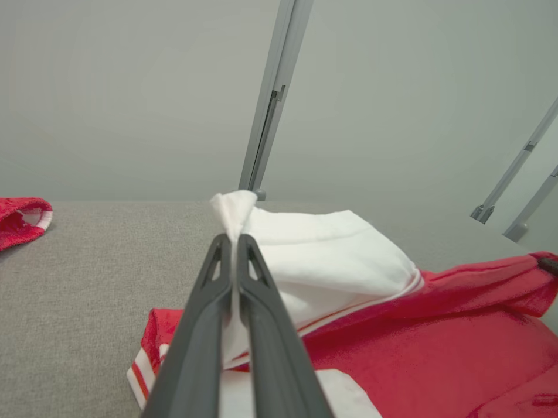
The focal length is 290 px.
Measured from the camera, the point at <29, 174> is 52 centimetres away.
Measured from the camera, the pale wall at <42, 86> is 46 centimetres away.
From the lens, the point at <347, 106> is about 76 centimetres away.
